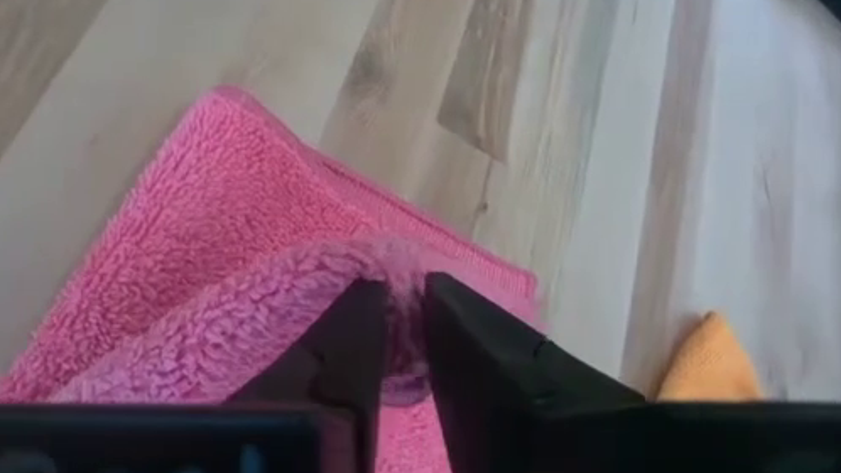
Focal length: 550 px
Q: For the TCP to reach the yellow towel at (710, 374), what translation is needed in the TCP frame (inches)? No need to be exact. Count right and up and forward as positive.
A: (6, -5, 5)
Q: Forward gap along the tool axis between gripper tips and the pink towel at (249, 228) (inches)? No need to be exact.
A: 3
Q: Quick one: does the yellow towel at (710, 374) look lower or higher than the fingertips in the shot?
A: lower
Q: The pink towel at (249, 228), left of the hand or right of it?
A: left
